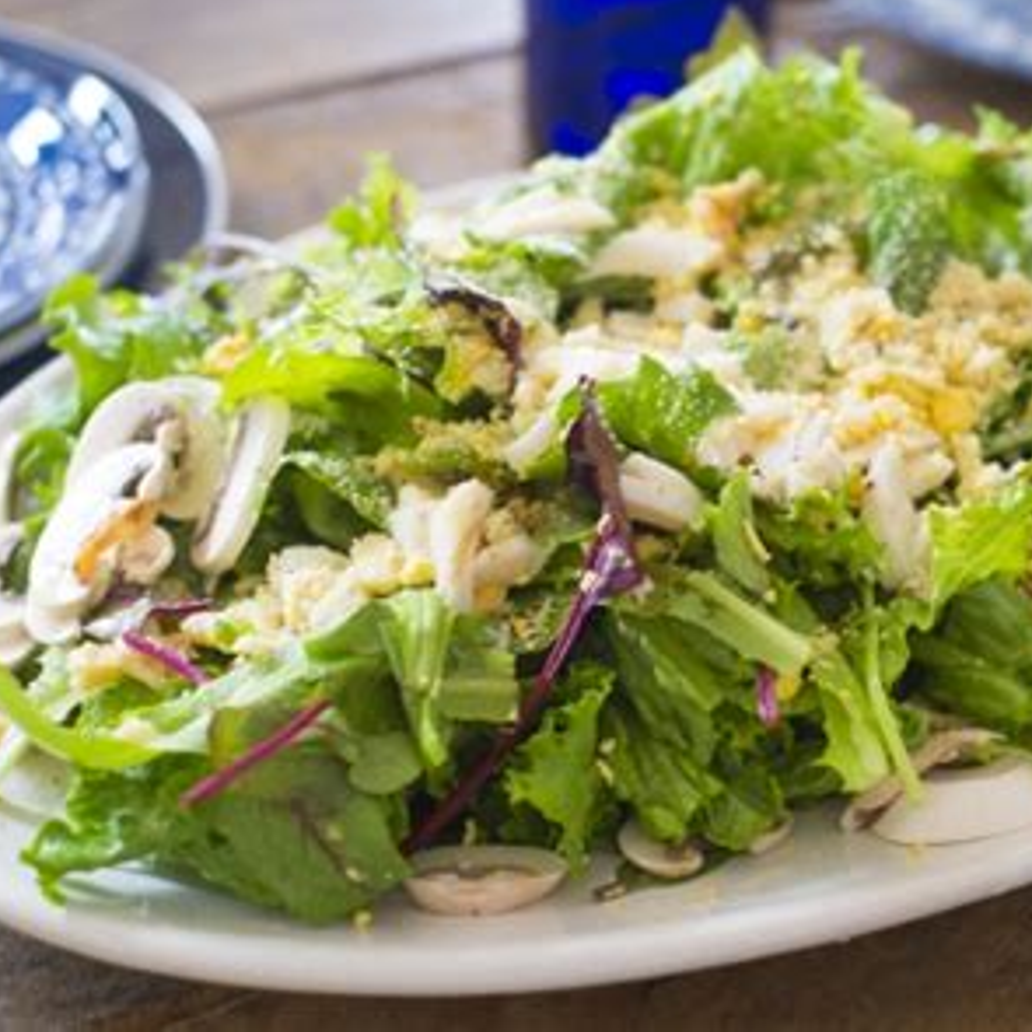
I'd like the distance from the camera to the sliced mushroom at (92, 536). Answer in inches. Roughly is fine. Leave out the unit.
24
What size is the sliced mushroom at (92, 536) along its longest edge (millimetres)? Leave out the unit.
45
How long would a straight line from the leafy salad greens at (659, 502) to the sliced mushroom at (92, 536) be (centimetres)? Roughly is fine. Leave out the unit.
12
